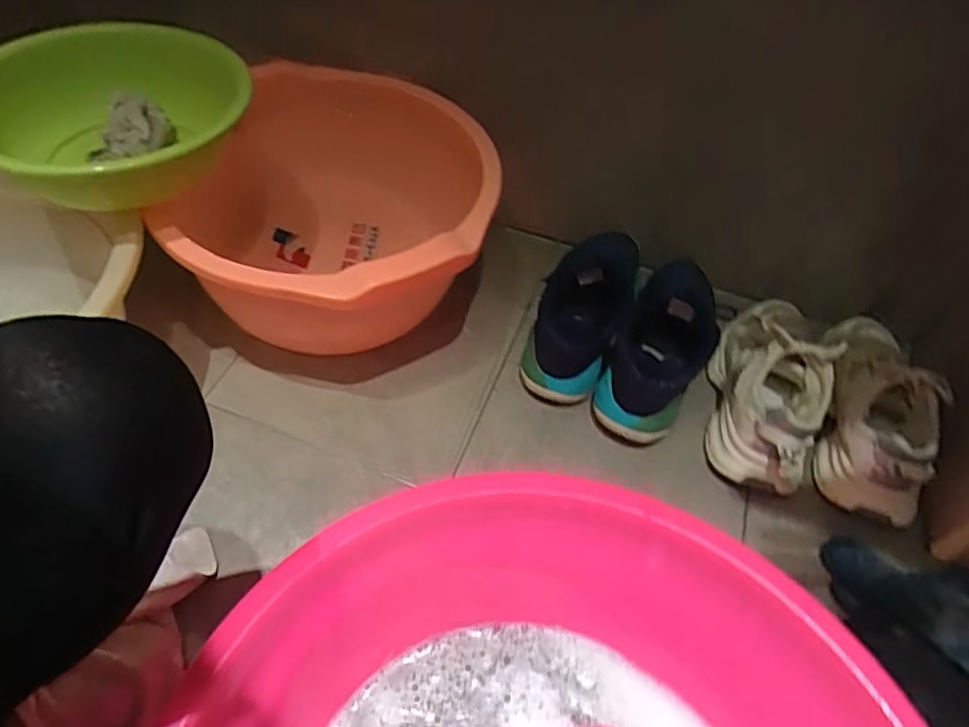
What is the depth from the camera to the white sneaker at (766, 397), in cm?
73.8
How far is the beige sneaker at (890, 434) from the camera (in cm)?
72.2
